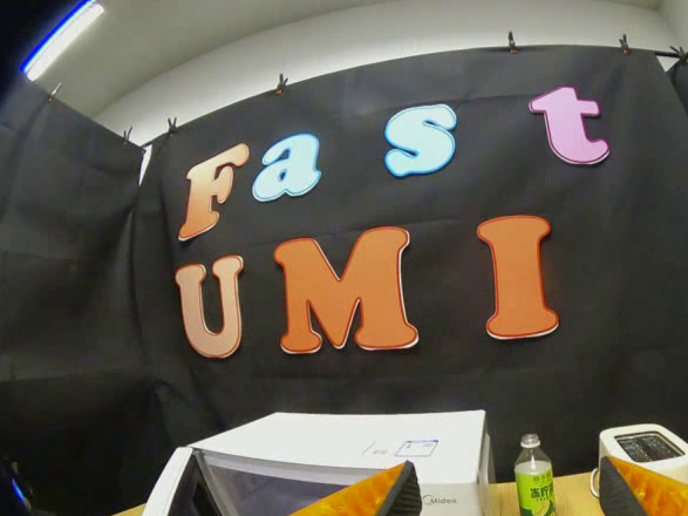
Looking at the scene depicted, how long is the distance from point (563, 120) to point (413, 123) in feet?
1.276

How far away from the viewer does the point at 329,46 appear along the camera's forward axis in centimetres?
123.5

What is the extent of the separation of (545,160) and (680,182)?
36.2 centimetres

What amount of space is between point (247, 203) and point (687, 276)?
1.161 m

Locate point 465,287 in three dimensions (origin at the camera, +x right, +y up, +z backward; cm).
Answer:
(25.9, -7.2, -76.6)

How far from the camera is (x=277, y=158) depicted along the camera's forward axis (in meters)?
1.061

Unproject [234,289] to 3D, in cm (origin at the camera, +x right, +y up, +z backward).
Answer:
(-30.5, -8.4, -100.1)

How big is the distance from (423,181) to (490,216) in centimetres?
19.0

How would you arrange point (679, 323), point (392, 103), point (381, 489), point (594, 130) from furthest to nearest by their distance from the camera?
1. point (392, 103)
2. point (594, 130)
3. point (679, 323)
4. point (381, 489)

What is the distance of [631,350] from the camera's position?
594mm

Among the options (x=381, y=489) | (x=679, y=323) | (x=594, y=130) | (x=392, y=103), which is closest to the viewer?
(x=381, y=489)

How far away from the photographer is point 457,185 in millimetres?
830

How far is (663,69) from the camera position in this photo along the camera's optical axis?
740 millimetres

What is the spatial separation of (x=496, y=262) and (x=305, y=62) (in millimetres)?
1101

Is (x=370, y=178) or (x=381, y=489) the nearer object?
(x=381, y=489)

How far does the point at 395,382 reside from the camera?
2.545 ft

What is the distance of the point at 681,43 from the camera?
29.16 inches

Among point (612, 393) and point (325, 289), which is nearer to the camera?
point (612, 393)

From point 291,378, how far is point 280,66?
4.023 ft

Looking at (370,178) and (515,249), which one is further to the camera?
(370,178)

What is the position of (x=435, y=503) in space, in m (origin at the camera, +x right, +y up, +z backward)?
(0.062, -0.264, -0.282)

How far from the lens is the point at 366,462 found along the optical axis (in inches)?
14.05

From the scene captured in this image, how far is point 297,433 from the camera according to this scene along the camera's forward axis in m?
0.502
